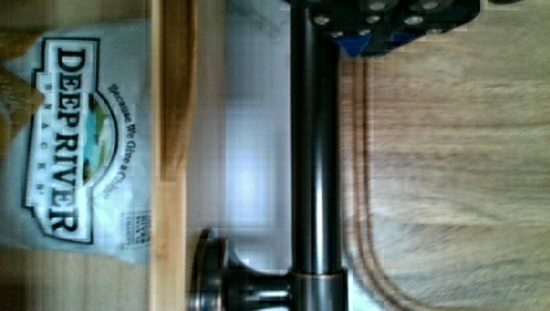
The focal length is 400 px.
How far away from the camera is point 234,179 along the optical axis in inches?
9.74

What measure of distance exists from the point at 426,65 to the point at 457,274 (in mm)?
128

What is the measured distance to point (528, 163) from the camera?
24.3 cm

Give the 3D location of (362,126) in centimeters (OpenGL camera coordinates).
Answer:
(5.0, 1.5, -24.7)

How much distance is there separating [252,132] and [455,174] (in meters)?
0.127

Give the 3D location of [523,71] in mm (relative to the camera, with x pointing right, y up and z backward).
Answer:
(149, 49, -247)

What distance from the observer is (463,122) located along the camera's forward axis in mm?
246

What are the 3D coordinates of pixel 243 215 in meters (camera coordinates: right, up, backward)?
(-0.023, -0.040, -0.247)

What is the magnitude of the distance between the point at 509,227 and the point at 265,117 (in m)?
0.161

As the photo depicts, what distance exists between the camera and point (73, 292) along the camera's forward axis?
232 millimetres

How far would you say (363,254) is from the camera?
24.1 centimetres

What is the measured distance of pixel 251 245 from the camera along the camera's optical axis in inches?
9.70

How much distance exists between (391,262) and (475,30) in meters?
0.152

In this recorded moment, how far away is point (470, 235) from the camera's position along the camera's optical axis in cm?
24.1

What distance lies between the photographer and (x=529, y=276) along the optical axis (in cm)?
23.9

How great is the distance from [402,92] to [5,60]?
232 mm

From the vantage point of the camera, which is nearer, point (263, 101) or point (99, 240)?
point (99, 240)

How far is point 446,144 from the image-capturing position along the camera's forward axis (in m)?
0.245

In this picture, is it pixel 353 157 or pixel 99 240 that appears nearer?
pixel 99 240

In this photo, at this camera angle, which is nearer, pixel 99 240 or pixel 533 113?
pixel 99 240

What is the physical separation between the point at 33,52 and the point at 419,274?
0.258 meters
